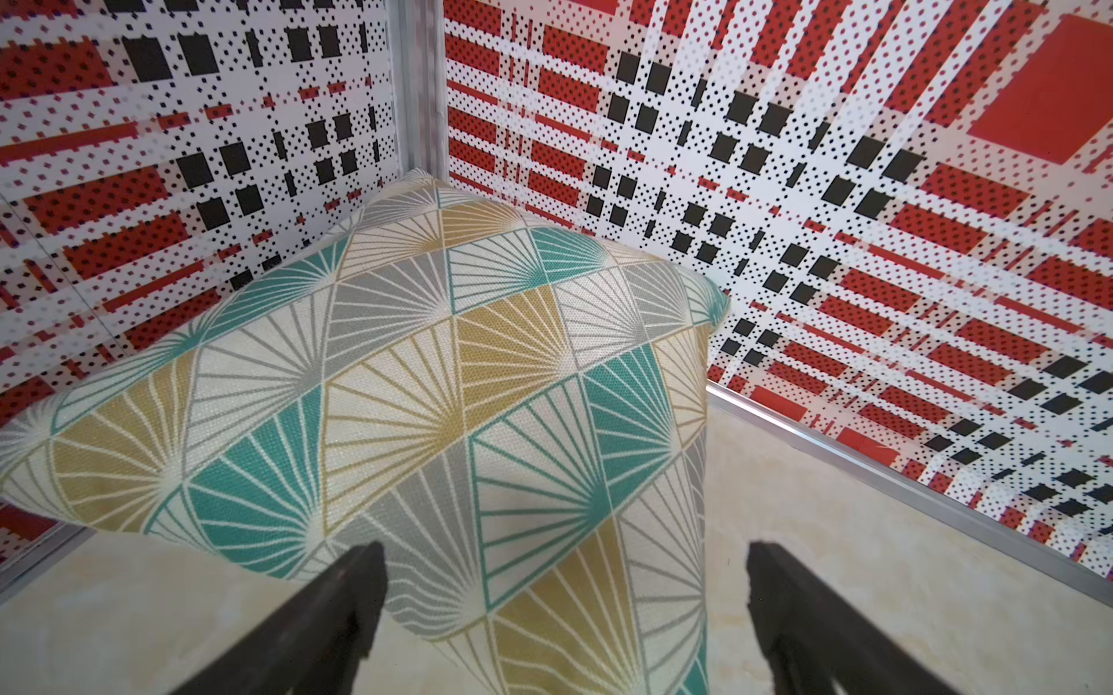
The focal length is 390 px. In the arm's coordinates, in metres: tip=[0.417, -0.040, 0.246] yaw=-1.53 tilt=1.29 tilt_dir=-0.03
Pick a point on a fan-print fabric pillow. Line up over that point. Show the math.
Fan-print fabric pillow: pixel (442, 392)
Spot straight below the gripper: (504, 666)
Gap right in the picture ≈ -0.049 m
Gap up in the picture ≈ 0.099 m
Picture right, in the arm's axes = (cos(yaw), sin(yaw)) = (cos(-1.53), sin(-1.53)) = (0.041, -0.999)
Picture up, in the arm's axes = (-sin(yaw), cos(yaw)) = (0.999, 0.041)
Move = gap right × picture right + gap up × picture up = -0.049 × (0.041, -0.999) + 0.099 × (0.999, 0.041) = (0.097, 0.053) m
Target = tip + move = (0.417, -0.040) + (0.097, 0.053) = (0.514, 0.013) m
Length of the move = √(0.097² + 0.053²) = 0.111 m
Already lined up (within 0.02 m)? 0.111 ≥ 0.02, so no
